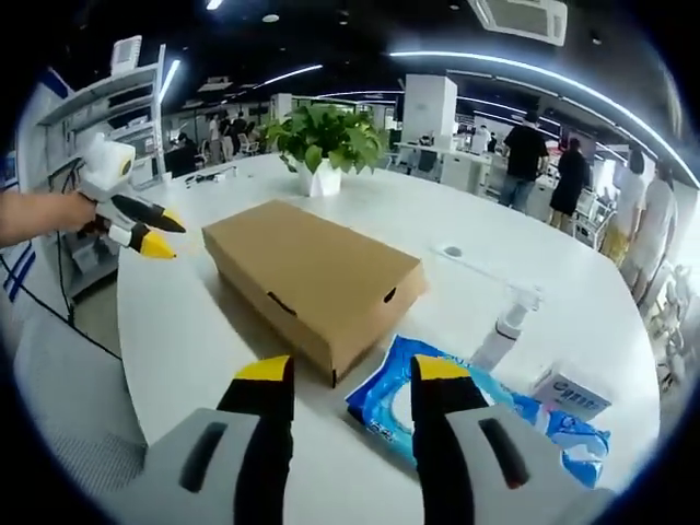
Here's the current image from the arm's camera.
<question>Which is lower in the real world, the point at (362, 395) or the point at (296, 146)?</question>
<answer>The point at (362, 395)</answer>
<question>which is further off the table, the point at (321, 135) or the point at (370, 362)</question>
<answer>The point at (321, 135)</answer>
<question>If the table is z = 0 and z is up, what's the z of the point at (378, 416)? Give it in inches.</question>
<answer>1.2 in</answer>
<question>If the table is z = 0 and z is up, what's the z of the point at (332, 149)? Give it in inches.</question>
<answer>6.3 in</answer>
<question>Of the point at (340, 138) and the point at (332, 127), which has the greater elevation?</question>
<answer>The point at (332, 127)</answer>
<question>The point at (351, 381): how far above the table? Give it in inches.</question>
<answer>0.0 in</answer>
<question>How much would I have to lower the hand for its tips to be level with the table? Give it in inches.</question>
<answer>4.7 in</answer>
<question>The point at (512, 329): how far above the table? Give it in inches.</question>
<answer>3.6 in</answer>
